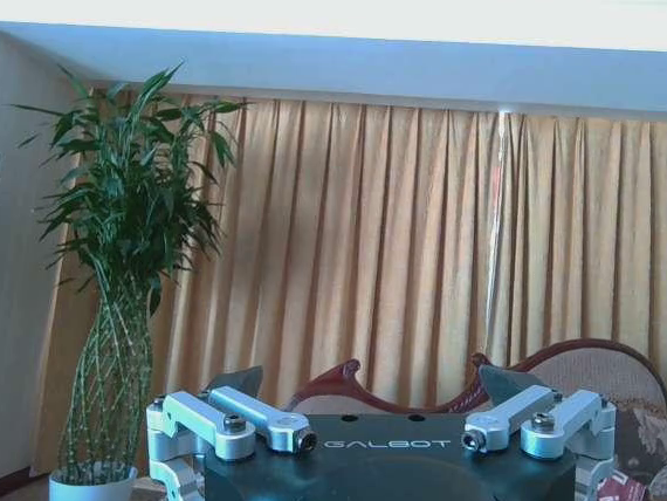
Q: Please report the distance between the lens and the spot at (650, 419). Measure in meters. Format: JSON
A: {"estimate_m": 1.619}
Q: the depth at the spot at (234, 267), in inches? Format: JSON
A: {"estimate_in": 106.0}
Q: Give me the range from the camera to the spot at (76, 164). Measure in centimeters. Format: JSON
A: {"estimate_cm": 277.3}
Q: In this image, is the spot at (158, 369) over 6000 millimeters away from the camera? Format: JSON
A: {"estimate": false}
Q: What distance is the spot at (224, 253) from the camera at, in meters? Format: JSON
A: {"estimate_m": 2.703}
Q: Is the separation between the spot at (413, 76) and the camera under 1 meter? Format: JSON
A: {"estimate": false}
